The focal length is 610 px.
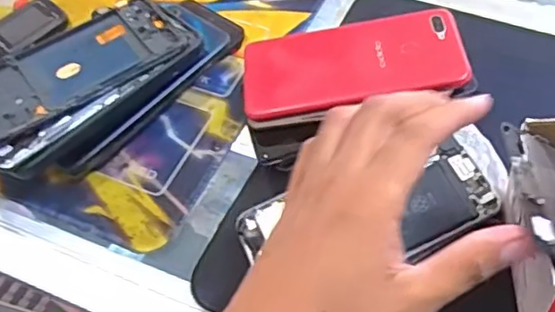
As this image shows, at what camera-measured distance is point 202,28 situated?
47.6 cm

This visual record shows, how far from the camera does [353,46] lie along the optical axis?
0.42 m

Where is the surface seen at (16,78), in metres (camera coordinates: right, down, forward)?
(-0.178, -0.056, 0.455)

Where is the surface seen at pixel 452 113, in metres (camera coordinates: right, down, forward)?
(0.087, -0.021, 0.290)

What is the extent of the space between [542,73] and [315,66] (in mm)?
164

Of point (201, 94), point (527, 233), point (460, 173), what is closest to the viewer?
point (527, 233)

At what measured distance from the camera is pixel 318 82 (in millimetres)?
416

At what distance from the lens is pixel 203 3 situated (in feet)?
1.75

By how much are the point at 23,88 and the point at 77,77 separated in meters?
0.03

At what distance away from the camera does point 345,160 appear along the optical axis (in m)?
0.29

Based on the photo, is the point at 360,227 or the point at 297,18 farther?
the point at 297,18

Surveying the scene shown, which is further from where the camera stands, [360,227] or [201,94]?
[201,94]

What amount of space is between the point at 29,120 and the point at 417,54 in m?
0.26

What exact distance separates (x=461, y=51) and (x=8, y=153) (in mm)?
304

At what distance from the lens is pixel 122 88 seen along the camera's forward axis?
44.3 cm

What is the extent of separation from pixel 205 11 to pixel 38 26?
140 mm

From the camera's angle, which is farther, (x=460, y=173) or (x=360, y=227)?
(x=460, y=173)

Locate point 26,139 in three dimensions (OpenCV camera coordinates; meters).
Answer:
(-0.159, -0.013, 0.426)

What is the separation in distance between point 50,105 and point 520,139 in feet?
1.01

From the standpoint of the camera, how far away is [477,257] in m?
0.27

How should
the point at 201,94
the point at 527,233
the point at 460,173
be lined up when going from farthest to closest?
the point at 201,94 > the point at 460,173 > the point at 527,233

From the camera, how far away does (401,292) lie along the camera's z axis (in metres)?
0.27

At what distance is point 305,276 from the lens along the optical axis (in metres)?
0.27
